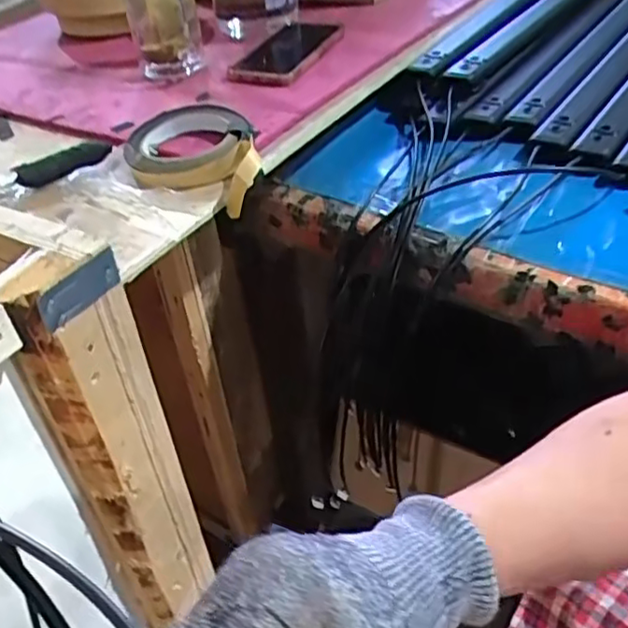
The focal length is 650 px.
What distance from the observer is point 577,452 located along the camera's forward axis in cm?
29.7

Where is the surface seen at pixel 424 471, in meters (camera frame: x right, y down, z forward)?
(0.157, 0.223, 0.919)

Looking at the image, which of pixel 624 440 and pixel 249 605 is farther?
pixel 624 440

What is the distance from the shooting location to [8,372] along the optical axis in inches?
15.17

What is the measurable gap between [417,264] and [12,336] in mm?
353

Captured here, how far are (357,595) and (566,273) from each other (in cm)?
38.4

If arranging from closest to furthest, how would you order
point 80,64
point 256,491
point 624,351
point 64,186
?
1. point 624,351
2. point 64,186
3. point 80,64
4. point 256,491

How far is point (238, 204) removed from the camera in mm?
551

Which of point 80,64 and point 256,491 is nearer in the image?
point 80,64

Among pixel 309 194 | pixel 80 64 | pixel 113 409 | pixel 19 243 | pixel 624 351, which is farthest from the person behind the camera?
pixel 80 64

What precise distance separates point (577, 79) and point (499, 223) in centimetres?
33.6

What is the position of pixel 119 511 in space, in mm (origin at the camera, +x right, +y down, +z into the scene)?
(-149, 151, 495)

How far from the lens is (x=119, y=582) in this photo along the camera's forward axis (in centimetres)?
56.0

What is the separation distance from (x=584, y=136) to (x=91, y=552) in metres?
0.594

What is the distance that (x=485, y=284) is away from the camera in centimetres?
55.6

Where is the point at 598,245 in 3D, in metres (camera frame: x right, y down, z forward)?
(0.241, -0.058, 0.549)

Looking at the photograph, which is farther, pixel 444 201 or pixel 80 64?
pixel 80 64

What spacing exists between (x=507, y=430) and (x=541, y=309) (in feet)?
1.549

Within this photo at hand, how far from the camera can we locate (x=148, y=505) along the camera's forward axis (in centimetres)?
52.3

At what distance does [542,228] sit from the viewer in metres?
0.575

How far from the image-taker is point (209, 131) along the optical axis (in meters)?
0.596

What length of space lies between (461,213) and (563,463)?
1.152 ft

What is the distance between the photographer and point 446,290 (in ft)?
1.930
